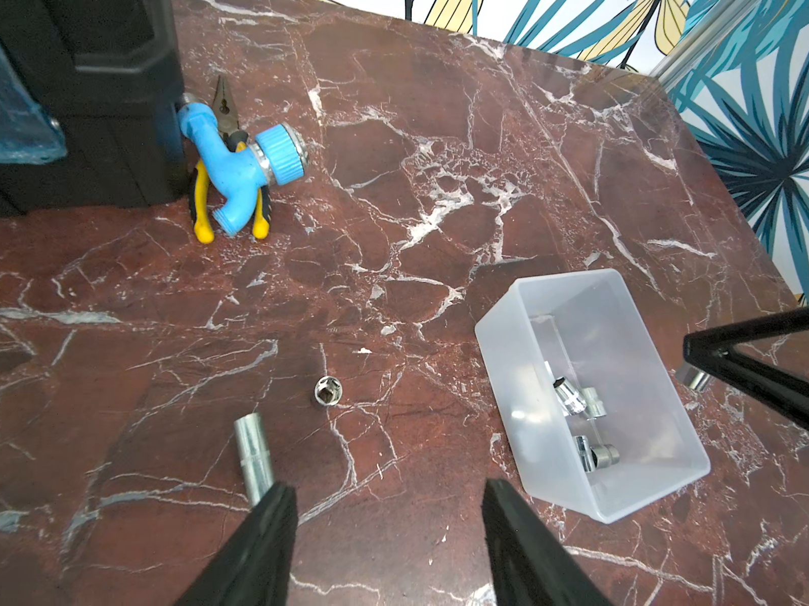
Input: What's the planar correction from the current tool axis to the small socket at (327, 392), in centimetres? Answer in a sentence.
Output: In the tool frame, pointing the fingers straight at the small socket at (327, 392) calls for a shift of 4.2 centimetres left and 6.9 centimetres down.
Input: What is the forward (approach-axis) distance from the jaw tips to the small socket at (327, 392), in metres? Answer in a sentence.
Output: Ignoring sideways offset, the small socket at (327, 392) is ahead of the fingertips along the gripper's axis by 0.119 metres.
